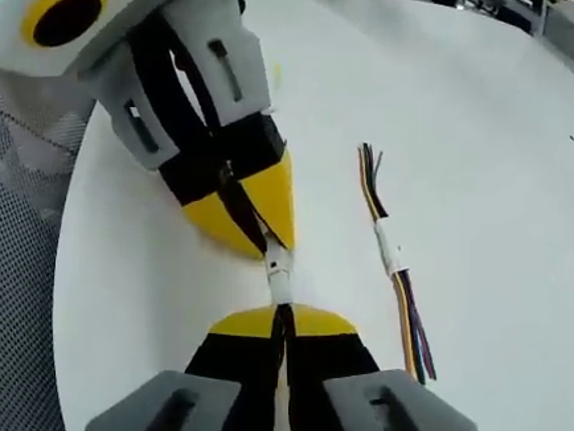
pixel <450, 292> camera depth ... 14.2 cm.
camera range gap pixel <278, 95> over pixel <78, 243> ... 8.1 cm.
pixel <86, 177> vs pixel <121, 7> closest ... Pixel <121, 7>.
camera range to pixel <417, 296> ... 14.1 cm.
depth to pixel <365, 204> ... 17.3 cm.
